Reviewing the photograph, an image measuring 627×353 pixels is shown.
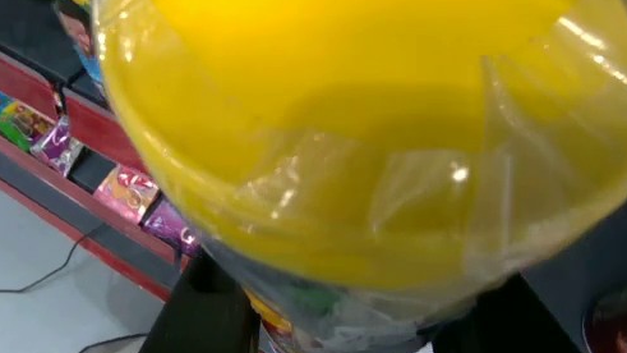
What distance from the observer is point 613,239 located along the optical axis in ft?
1.00

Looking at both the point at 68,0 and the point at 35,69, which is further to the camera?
the point at 35,69

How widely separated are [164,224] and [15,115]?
0.41 m

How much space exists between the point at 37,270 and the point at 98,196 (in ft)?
2.00

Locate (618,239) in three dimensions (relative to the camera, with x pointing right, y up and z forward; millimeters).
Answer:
(219, -46, 305)

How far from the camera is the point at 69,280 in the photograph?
1162mm

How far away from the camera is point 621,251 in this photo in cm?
30.0

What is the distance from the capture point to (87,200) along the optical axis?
0.80 meters

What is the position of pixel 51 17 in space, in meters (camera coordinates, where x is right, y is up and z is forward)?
(-0.260, 0.158, 0.411)

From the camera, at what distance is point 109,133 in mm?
355

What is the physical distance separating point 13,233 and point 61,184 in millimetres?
591

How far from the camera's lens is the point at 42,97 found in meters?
0.38

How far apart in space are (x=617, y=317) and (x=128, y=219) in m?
0.72

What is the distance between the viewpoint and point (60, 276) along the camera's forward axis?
1.17 metres

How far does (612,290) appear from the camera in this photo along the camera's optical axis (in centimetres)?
28.3

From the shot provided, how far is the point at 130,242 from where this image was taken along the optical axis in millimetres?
1139

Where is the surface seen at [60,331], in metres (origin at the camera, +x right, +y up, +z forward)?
(-0.687, -0.423, 1.113)

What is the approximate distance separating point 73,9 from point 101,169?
2.037ft

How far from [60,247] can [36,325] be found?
216 mm

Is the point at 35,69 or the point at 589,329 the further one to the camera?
the point at 35,69
